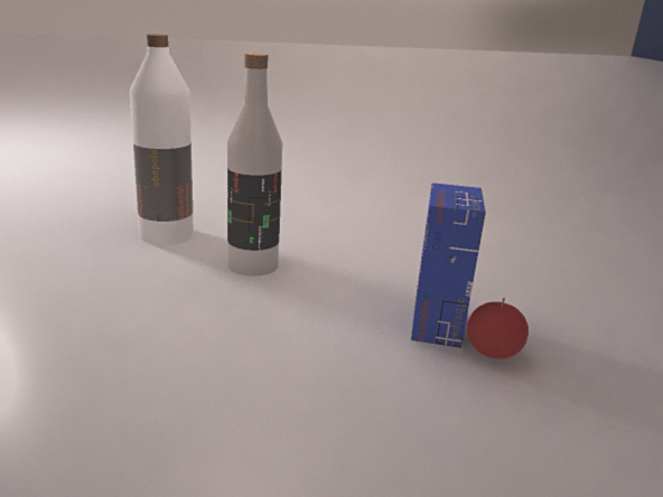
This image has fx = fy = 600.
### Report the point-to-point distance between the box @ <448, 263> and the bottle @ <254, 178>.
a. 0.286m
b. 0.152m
a. 0.286m

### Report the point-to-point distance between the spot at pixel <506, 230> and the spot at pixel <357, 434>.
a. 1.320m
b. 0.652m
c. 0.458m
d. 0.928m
b. 0.652m

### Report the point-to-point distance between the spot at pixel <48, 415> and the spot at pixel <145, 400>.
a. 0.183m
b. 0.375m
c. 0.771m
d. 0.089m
d. 0.089m

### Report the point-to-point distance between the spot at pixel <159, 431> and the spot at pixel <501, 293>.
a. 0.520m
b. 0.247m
a. 0.520m

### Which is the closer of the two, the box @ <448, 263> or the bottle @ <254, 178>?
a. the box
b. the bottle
a. the box

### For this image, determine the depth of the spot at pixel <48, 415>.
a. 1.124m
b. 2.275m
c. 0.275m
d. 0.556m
d. 0.556m

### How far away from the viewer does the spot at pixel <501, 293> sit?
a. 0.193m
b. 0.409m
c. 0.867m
c. 0.867m

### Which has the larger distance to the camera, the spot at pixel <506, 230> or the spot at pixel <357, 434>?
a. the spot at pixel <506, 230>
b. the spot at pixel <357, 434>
a. the spot at pixel <506, 230>

